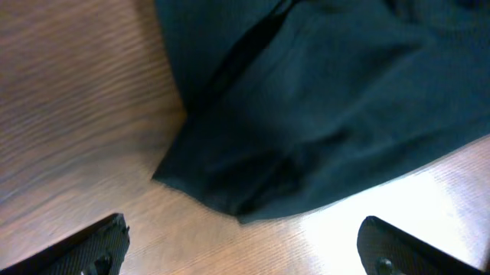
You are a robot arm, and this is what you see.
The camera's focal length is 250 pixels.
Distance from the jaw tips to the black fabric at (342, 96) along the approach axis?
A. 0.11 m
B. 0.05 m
B
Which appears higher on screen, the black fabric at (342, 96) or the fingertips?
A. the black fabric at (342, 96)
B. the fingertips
A
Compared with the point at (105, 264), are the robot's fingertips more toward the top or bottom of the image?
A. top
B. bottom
A
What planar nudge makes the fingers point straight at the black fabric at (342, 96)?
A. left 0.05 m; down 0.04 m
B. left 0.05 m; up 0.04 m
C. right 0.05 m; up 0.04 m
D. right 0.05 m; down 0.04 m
C
